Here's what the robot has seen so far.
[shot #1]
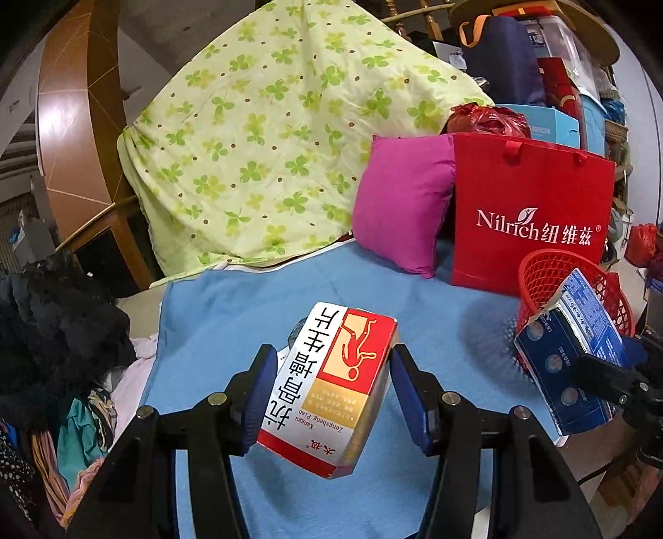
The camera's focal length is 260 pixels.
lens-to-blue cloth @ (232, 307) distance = 68.1 cm
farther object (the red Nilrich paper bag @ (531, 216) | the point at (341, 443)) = the red Nilrich paper bag @ (531, 216)
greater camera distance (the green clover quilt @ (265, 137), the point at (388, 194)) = the green clover quilt @ (265, 137)
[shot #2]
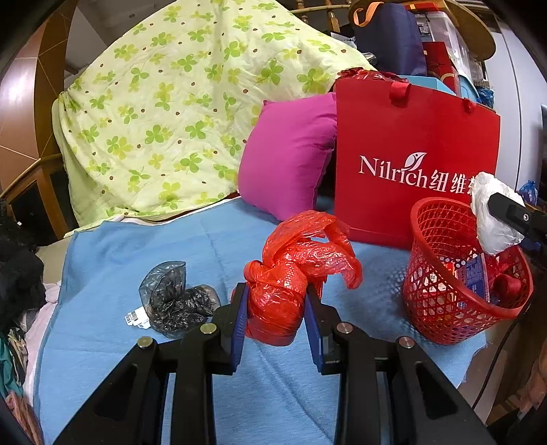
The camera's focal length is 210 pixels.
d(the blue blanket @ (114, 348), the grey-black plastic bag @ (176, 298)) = 17.8 cm
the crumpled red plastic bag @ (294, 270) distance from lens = 11.1 cm
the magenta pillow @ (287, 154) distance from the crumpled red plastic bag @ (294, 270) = 42.1 cm
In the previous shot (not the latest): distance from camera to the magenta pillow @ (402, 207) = 58.0 cm
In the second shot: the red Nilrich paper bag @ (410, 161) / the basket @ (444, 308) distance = 23.1 cm
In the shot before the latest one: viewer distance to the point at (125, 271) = 81.8 cm
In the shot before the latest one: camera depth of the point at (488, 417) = 6.5 cm
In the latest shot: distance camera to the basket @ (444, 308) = 17.1 cm
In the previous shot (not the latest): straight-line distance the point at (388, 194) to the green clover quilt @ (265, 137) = 64.7 cm
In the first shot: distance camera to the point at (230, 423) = 6.9 cm
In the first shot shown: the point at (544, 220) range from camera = 31.1 cm
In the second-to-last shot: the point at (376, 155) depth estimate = 70.8 cm
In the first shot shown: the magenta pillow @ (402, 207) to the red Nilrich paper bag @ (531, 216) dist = 31.5 cm
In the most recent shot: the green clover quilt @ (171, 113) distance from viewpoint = 77.5 cm
